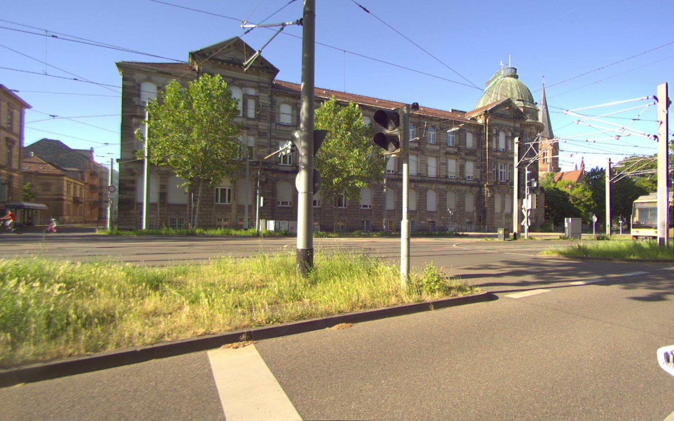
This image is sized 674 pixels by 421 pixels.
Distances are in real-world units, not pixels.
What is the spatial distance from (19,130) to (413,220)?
55.6 m

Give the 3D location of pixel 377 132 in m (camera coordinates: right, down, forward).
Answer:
(0.67, -1.35, 5.99)

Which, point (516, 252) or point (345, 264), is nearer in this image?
point (345, 264)

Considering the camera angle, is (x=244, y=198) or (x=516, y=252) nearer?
(x=516, y=252)

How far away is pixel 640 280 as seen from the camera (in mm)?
8230

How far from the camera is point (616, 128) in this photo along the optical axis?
1809 cm

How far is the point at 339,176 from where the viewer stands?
96.9ft

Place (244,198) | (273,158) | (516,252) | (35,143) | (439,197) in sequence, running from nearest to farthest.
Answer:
(516,252) → (244,198) → (273,158) → (439,197) → (35,143)

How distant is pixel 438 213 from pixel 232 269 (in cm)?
4449

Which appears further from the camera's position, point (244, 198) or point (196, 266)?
point (244, 198)

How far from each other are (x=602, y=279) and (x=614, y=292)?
1.86 m

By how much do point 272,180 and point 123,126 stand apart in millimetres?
14997

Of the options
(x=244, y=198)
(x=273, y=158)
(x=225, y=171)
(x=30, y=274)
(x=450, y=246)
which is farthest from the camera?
(x=273, y=158)

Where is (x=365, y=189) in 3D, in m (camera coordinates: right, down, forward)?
(3.37, -2.90, 44.13)

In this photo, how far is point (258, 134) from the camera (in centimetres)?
3724

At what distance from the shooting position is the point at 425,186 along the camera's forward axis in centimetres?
4774

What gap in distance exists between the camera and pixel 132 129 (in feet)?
108

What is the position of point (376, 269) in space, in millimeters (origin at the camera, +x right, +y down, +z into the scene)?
(713, 1053, 6673)

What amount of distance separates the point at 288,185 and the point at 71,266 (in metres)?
34.0

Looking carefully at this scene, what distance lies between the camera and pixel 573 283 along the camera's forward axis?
7.65 metres

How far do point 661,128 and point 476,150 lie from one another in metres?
36.4

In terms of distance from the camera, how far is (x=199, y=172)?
28429 millimetres

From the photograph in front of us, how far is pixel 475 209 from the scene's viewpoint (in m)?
51.5
